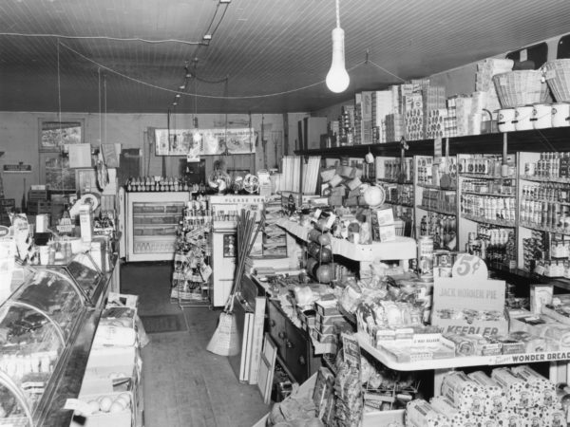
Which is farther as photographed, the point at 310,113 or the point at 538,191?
the point at 310,113

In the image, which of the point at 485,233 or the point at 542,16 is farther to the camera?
the point at 485,233

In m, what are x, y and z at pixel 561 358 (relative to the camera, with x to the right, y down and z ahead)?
(1.52, 0.80, 3.32)

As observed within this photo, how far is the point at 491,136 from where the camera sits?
643cm

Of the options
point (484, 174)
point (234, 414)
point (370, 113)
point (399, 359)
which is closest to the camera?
point (399, 359)

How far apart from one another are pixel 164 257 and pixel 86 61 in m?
7.05

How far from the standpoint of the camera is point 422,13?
553 centimetres

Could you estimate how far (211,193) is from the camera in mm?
11859

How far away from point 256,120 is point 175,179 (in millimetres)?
3374

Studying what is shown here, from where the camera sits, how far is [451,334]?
3479 mm

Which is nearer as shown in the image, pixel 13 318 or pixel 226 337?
pixel 13 318

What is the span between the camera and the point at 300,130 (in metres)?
14.8

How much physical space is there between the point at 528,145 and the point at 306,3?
2663mm

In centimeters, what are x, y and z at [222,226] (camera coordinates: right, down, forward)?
(-97, 20, 936)

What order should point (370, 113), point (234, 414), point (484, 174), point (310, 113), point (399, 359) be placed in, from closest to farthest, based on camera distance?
point (399, 359) < point (234, 414) < point (484, 174) < point (370, 113) < point (310, 113)

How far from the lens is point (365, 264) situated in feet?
16.1

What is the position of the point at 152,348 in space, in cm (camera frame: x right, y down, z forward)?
(-169, 173, 770)

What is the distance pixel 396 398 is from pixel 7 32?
16.9 feet

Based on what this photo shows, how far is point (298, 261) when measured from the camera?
791 cm

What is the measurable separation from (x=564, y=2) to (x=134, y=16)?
12.5ft

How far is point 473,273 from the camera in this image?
4.02 metres

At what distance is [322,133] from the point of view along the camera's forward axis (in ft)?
46.9

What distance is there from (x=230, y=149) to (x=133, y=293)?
4641 millimetres
